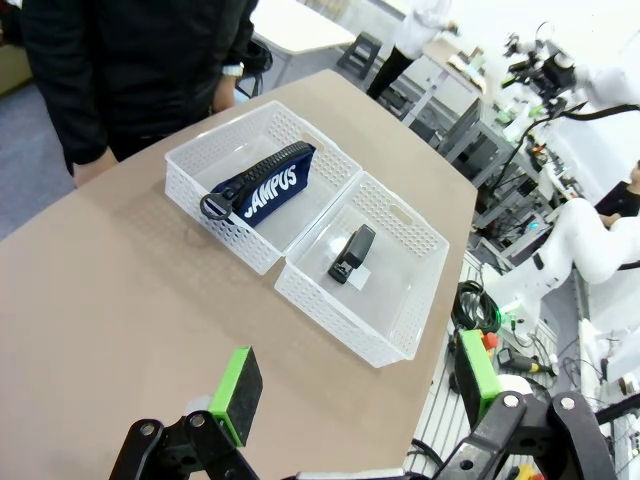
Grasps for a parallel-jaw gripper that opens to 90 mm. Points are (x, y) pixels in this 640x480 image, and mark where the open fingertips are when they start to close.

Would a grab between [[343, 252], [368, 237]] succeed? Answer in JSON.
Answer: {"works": false, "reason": "finger_hits_object"}

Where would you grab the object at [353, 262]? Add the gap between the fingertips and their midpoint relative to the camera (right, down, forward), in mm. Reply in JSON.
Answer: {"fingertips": [[326, 245], [372, 262]], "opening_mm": 88, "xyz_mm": [48, 13, 597]}

